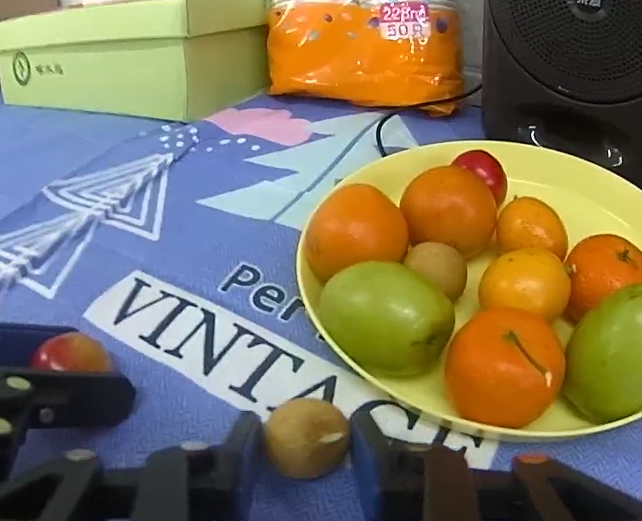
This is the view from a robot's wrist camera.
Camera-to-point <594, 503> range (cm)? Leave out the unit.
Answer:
7.1
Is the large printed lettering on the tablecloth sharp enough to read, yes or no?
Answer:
Yes
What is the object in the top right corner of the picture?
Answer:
It is a black speaker.
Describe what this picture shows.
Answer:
A robot gripper is at a small round brown fruit on a blue patterned tablecloth, beside a yellow plate of assorted fruit, with a green box, an orange bag and a black speaker behind.
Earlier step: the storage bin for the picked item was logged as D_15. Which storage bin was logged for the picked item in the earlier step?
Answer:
Bin D_15
